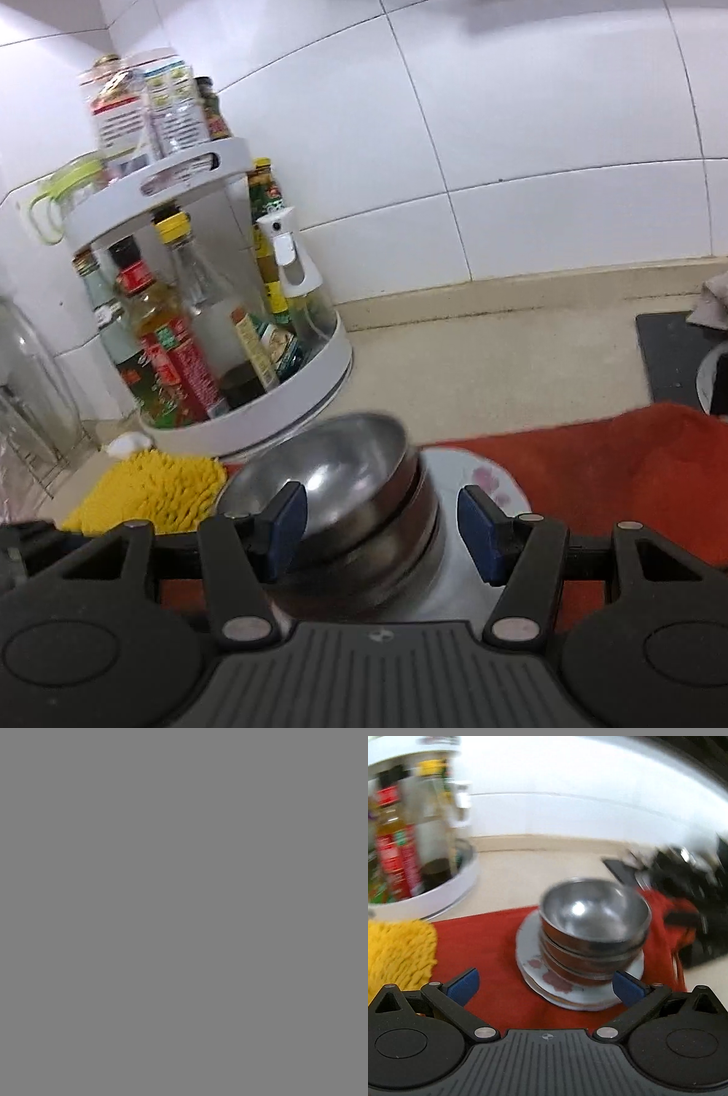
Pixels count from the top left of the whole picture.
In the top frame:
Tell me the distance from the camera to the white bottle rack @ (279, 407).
18.7 in, roughly.
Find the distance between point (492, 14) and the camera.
Somewhere near 15.4 in.
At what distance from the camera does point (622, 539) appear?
It's about 3.0 in away.
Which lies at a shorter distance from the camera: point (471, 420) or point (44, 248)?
That's point (471, 420).
